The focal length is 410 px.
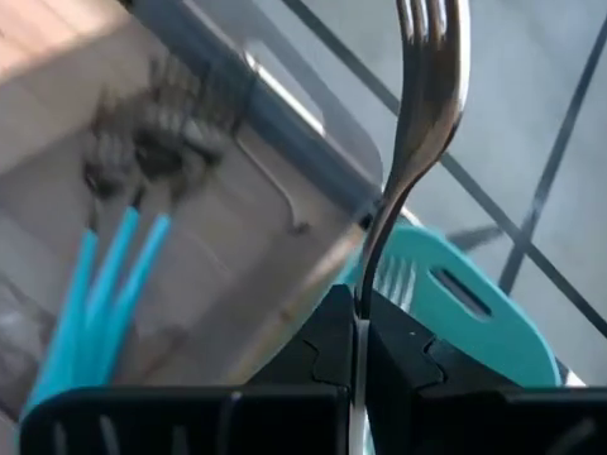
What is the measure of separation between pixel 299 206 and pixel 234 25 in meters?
0.109

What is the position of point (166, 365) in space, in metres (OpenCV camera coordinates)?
(-0.069, 0.070, 0.209)

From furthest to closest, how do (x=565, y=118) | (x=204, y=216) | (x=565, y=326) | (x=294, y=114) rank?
(x=565, y=118), (x=565, y=326), (x=204, y=216), (x=294, y=114)

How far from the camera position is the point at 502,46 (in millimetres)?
1917

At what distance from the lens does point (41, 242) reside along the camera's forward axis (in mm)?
202

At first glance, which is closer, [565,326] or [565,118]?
[565,326]

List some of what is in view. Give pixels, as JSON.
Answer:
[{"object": "fork", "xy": [424, 76]}]

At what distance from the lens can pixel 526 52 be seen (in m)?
1.988

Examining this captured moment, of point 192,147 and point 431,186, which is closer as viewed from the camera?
point 192,147

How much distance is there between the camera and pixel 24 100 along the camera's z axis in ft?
0.707

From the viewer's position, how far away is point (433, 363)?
6.5 centimetres

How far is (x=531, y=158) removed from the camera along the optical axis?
1.791 m

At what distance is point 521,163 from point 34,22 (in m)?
1.884

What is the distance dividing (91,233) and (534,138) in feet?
6.703

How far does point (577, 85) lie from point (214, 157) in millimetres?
2533

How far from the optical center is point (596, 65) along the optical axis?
2.276 metres

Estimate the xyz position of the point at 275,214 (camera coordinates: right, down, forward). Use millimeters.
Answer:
(-17, -8, 255)

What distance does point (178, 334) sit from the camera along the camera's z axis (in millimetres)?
216
